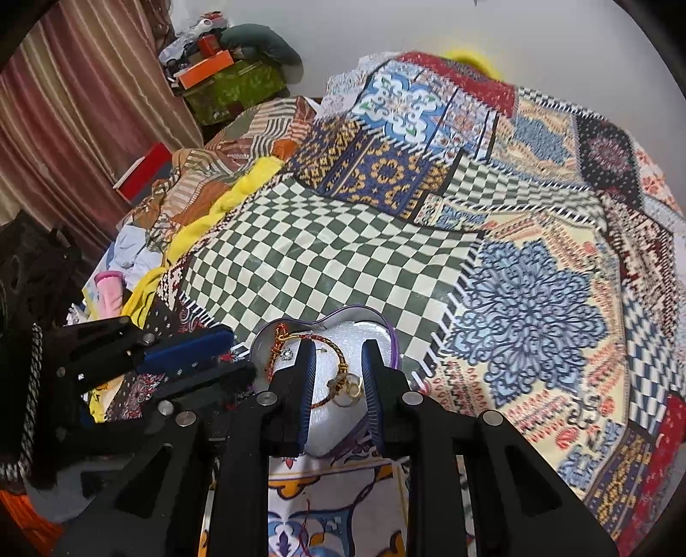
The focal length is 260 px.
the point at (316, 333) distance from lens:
18 cm
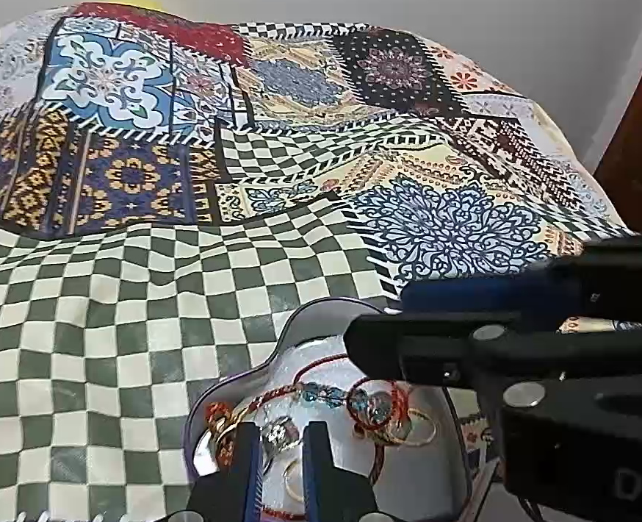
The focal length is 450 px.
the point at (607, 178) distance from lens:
185 cm
